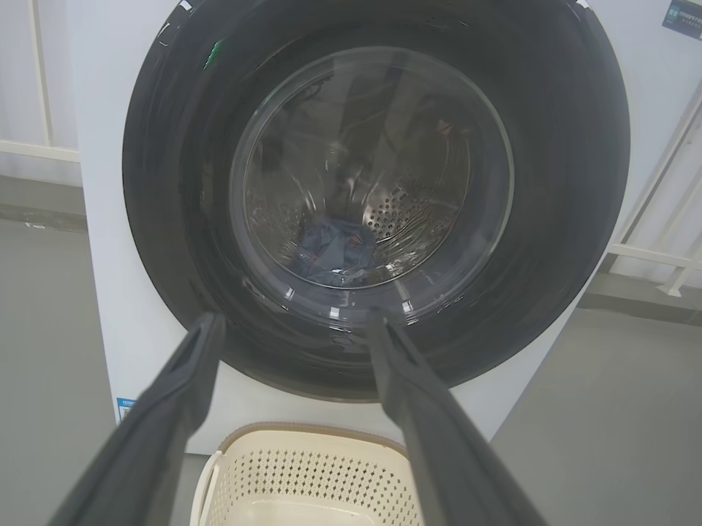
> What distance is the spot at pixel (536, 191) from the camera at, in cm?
34.6 cm
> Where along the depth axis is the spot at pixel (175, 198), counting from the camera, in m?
0.314 m
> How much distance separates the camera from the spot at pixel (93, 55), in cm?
26.3 cm
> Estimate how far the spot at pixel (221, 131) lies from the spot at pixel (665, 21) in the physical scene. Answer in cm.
39.1 cm
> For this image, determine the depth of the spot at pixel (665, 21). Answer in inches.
12.1 in
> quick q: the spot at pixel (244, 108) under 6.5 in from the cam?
no
